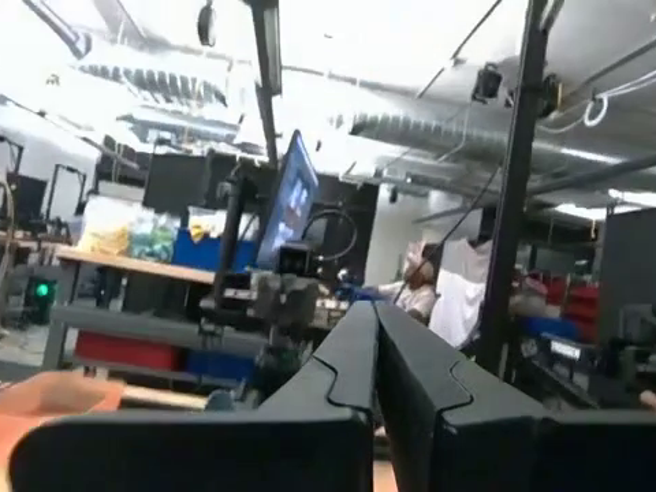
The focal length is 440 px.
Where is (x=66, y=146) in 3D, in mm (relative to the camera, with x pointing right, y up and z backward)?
(-3002, 1135, -5045)

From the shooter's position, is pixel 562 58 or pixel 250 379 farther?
pixel 562 58

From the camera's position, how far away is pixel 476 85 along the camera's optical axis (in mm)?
4033

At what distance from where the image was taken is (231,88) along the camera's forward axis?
4.351m

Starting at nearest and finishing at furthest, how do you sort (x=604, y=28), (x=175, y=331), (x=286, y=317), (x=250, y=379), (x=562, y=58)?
(x=286, y=317) < (x=250, y=379) < (x=175, y=331) < (x=604, y=28) < (x=562, y=58)

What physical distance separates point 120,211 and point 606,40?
3636mm

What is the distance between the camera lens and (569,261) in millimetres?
5095

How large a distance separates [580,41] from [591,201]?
87.14 inches

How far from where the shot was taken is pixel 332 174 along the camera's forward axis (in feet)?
16.627

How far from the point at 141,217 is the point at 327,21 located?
2.373 metres

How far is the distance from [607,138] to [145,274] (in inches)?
180.09

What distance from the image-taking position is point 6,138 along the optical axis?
4664 millimetres

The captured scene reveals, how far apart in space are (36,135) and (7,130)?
0.261m

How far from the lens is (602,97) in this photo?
395.9 centimetres

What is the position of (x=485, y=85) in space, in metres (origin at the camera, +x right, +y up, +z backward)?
(1.394, 1.418, -3.909)

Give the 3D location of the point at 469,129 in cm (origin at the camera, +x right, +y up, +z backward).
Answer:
(141.0, 116.5, -442.0)

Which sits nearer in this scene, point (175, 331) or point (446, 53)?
point (175, 331)

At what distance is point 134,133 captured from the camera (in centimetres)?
530.1

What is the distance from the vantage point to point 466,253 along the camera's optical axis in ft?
15.865

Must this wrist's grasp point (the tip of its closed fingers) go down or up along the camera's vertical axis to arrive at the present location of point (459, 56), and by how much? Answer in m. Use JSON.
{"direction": "up", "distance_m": 1.647}

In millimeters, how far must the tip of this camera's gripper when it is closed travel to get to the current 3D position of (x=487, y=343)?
733

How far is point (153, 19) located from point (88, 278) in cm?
267.6

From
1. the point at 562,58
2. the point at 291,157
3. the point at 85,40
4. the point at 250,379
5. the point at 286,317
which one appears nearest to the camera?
the point at 286,317

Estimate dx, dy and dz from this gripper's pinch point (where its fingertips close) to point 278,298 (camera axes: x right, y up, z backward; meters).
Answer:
(-0.072, -0.046, -0.443)

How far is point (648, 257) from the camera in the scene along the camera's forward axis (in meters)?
2.182

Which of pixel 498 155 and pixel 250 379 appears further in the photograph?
pixel 498 155

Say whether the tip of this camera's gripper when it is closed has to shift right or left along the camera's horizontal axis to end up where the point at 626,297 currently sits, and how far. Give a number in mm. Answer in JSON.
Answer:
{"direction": "right", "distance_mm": 1543}
